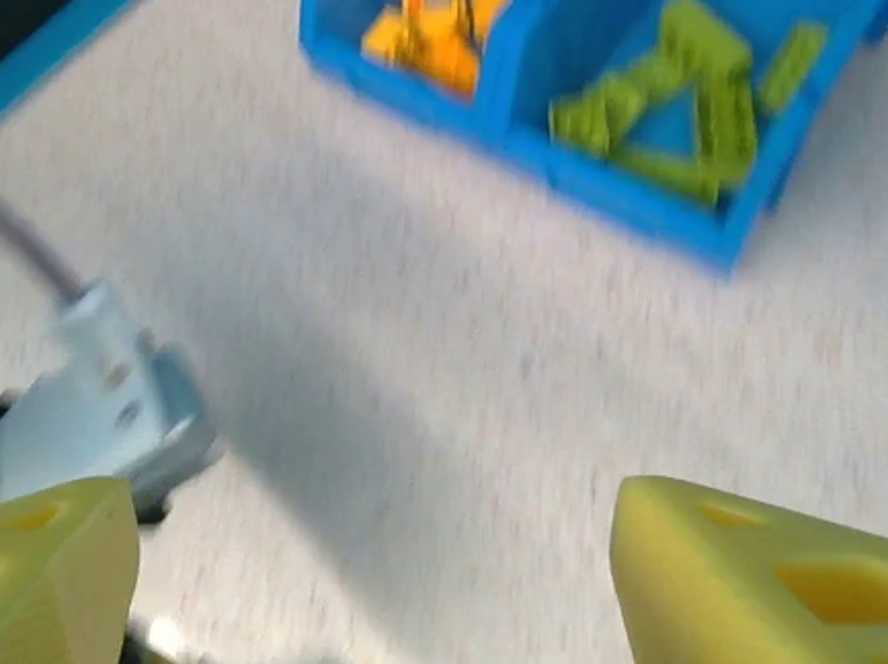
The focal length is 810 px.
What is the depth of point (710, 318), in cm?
44.1
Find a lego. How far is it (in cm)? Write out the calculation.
Pixel: (698, 39)
Edges: (681, 66), (722, 20)
Apparent size = √((722 - 681)² + (66 - 20)²) = 62 px
Actual size ≈ 3.5 cm
Depth = focal length · actual size / apparent size = 810 · 3.5 / 62 = 45.7 cm
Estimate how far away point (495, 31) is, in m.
0.434
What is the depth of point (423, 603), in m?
0.412
